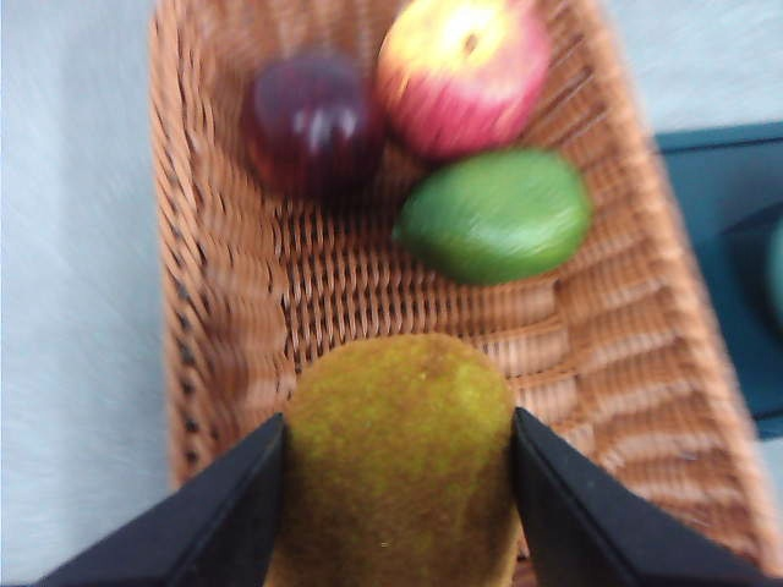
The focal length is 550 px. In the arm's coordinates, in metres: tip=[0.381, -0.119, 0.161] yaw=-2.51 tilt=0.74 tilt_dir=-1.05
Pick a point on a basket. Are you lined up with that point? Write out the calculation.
Basket: at (612, 355)
Spot straight below the gripper: (405, 427)
Offset right in the image ~ 0.098 m
Offset up in the image ~ 0.044 m
Image right, in the arm's axes = (cos(yaw), sin(yaw)) = (cos(-2.51), sin(-2.51)) = (-0.807, -0.590)
Image up, in the arm's axes = (-sin(yaw), cos(yaw)) = (0.590, -0.807)
Move = offset right * image right + offset up * image up = 0.098 * (-0.807, -0.590) + 0.044 * (0.590, -0.807) = (-0.053, -0.093) m
Goal = tip + move = (0.381, -0.119) + (-0.053, -0.093) = (0.328, -0.212) m
Length of the move = sqrt((-0.053)**2 + (-0.093)**2) = 0.107 m
Lined up (within 0.02 m)? 0.107 >= 0.02, so no
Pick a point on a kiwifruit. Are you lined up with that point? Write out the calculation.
Kiwifruit: at (398, 459)
Spot straight below the gripper: (405, 427)
Offset right in the image ~ -0.003 m
Offset up in the image ~ -0.009 m
Image right, in the arm's axes = (cos(yaw), sin(yaw)) = (cos(-2.51), sin(-2.51)) = (-0.807, -0.590)
Image up, in the arm's axes = (-sin(yaw), cos(yaw)) = (0.590, -0.807)
Move = offset right * image right + offset up * image up = -0.003 * (-0.807, -0.590) + (-0.009) * (0.590, -0.807) = (-0.003, 0.009) m
Goal = tip + move = (0.381, -0.119) + (-0.003, 0.009) = (0.378, -0.110) m
Length of the move = sqrt((-0.003)**2 + 0.009**2) = 0.009 m
Lined up (within 0.02 m)? 0.009 < 0.02, so yes
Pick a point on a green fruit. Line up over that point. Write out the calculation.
Green fruit: at (496, 217)
Spot straight below the gripper: (405, 427)
Offset right in the image ~ 0.043 m
Offset up in the image ~ 0.089 m
Image right, in the arm's axes = (cos(yaw), sin(yaw)) = (cos(-2.51), sin(-2.51)) = (-0.807, -0.590)
Image up, in the arm's axes = (-sin(yaw), cos(yaw)) = (0.590, -0.807)
Move = offset right * image right + offset up * image up = 0.043 * (-0.807, -0.590) + 0.089 * (0.590, -0.807) = (0.018, -0.097) m
Goal = tip + move = (0.381, -0.119) + (0.018, -0.097) = (0.399, -0.216) m
Length of the move = sqrt(0.018**2 + (-0.097)**2) = 0.099 m
Lined up already (within 0.02 m)? 0.099 >= 0.02, so no
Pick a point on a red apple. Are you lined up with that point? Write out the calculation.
Red apple: at (465, 73)
Spot straight below the gripper: (405, 427)
Offset right in the image ~ 0.029 m
Offset up in the image ~ 0.140 m
Image right, in the arm's axes = (cos(yaw), sin(yaw)) = (cos(-2.51), sin(-2.51)) = (-0.807, -0.590)
Image up, in the arm's axes = (-sin(yaw), cos(yaw)) = (0.590, -0.807)
Move = offset right * image right + offset up * image up = 0.029 * (-0.807, -0.590) + 0.140 * (0.590, -0.807) = (0.059, -0.130) m
Goal = tip + move = (0.381, -0.119) + (0.059, -0.130) = (0.440, -0.249) m
Length of the move = sqrt(0.059**2 + (-0.130)**2) = 0.143 m
Lined up (within 0.02 m)? 0.143 >= 0.02, so no
